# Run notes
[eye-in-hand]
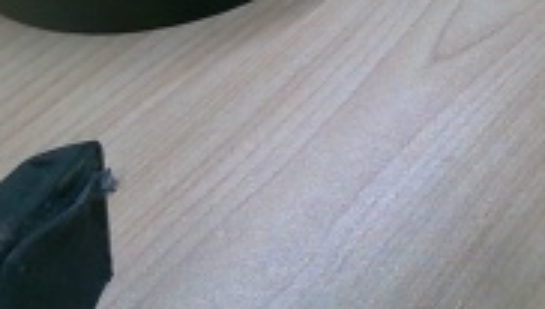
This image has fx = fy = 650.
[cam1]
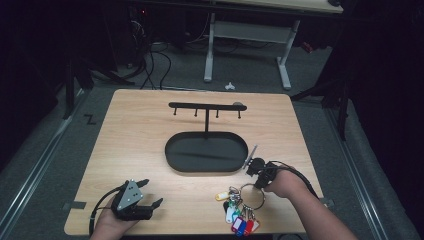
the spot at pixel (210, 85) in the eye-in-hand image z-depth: 17.8 centimetres
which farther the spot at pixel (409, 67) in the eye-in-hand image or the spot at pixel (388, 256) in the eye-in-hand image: the spot at pixel (409, 67) in the eye-in-hand image
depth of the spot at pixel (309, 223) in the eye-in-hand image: 14.7 centimetres
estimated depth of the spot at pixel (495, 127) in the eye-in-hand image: 15.7 centimetres
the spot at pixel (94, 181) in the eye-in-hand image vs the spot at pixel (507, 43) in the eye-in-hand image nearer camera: the spot at pixel (94, 181) in the eye-in-hand image
